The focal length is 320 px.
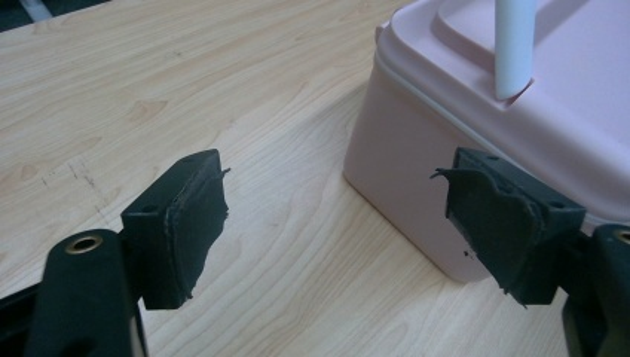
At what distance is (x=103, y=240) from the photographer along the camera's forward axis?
0.068 meters

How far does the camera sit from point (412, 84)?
176 millimetres

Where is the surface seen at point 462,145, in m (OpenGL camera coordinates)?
(0.079, 0.018, -0.173)

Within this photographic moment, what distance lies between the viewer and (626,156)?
13.1 centimetres

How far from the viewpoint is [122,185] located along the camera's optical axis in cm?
26.5

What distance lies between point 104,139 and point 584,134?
338 mm

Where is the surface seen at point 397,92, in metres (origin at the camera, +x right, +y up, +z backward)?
(0.048, 0.050, -0.187)

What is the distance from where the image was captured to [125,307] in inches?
2.09

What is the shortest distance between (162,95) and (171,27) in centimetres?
11.2

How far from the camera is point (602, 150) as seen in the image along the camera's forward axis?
5.22 inches

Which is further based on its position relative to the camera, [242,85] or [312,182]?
[242,85]

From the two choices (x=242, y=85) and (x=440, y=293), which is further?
(x=242, y=85)

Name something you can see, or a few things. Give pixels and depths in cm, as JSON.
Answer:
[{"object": "box", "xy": [476, 140], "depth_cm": 16.4}]

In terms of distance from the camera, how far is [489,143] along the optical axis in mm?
160

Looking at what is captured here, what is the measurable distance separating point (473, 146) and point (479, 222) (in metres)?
0.092

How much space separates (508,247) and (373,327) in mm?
179

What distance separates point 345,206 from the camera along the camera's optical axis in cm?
28.1

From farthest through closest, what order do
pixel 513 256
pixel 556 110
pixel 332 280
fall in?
pixel 332 280 → pixel 556 110 → pixel 513 256
